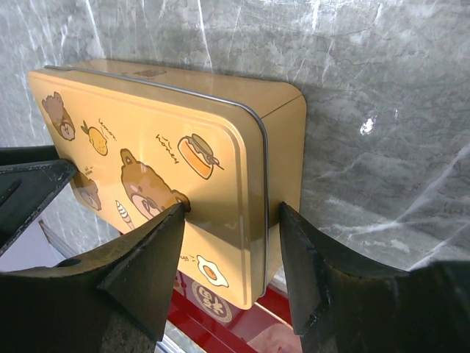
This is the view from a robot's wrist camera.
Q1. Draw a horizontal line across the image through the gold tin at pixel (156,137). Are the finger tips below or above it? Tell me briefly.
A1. The finger tips appear below the gold tin at pixel (156,137) in the image.

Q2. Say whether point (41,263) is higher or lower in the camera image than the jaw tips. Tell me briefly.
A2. In the camera image, point (41,263) appears lower than the jaw tips.

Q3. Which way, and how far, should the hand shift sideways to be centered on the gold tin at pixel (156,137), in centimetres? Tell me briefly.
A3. Approximately 3.4 cm left.

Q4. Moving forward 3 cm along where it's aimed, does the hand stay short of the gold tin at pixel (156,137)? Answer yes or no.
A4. No

